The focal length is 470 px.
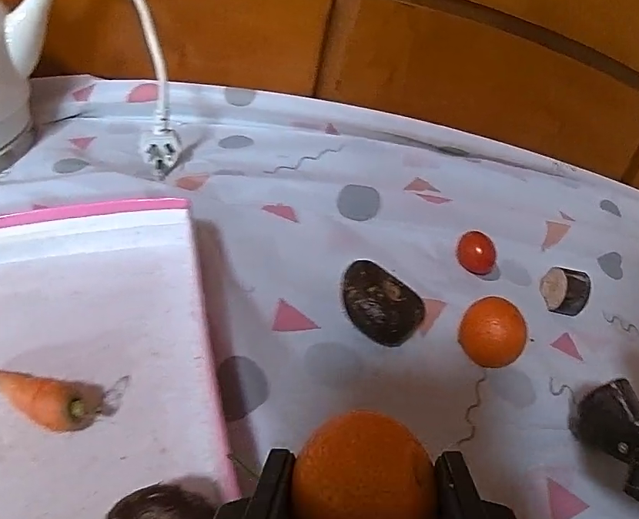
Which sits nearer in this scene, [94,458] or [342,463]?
[342,463]

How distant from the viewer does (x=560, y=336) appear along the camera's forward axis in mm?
290

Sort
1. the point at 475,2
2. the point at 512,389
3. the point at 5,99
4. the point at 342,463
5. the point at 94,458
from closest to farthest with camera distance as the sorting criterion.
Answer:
1. the point at 342,463
2. the point at 94,458
3. the point at 512,389
4. the point at 5,99
5. the point at 475,2

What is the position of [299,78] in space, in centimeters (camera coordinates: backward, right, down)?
(-45.4, -2.2, -18.4)

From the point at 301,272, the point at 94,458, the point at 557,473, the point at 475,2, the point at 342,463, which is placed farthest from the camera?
the point at 475,2

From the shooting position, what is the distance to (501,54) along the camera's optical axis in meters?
0.432

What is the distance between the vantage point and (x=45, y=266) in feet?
0.803

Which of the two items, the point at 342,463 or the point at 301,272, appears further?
the point at 301,272

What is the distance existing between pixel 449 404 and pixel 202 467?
0.127 metres

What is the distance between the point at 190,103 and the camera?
415 mm

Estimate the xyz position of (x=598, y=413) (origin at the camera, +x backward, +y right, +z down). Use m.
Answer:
(-0.200, 0.142, 0.074)

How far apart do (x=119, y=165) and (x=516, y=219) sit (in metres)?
0.316

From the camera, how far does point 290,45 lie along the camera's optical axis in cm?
43.3

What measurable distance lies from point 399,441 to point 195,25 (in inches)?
17.37

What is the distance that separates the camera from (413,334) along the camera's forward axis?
261 mm

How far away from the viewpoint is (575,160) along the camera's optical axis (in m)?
0.496

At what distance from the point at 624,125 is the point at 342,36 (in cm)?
34.1

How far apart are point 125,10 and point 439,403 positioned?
0.449m

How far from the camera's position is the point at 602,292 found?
343 mm

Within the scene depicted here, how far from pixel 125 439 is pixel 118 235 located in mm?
131

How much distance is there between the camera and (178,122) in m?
0.426

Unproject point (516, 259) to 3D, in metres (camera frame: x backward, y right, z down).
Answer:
(-0.349, 0.153, -0.003)

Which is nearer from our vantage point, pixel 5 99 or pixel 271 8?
pixel 5 99
